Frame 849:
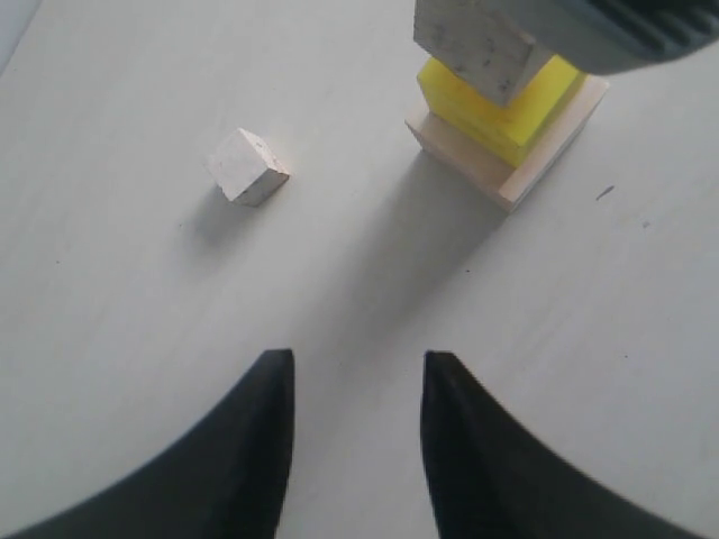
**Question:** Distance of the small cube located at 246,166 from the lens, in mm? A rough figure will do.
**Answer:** 393

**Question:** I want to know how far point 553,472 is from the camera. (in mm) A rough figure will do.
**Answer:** 74

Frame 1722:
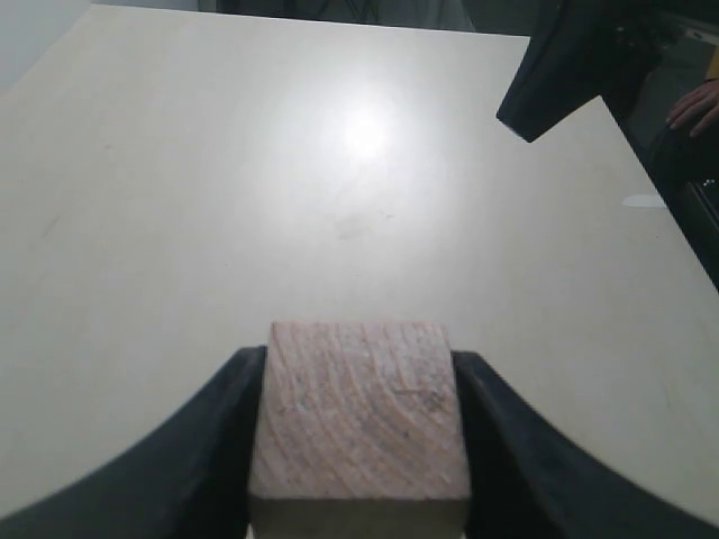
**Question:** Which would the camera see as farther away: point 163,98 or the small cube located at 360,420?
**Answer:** point 163,98

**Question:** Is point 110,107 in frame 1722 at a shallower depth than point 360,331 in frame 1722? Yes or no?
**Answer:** no

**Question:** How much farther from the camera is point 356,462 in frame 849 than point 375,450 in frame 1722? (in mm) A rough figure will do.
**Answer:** 330

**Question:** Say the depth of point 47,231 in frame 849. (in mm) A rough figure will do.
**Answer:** 484

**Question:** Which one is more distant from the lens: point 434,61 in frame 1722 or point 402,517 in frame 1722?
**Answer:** point 434,61 in frame 1722

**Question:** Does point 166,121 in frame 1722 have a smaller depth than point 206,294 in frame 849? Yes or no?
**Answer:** no

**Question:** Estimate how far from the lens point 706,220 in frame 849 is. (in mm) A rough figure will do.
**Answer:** 354

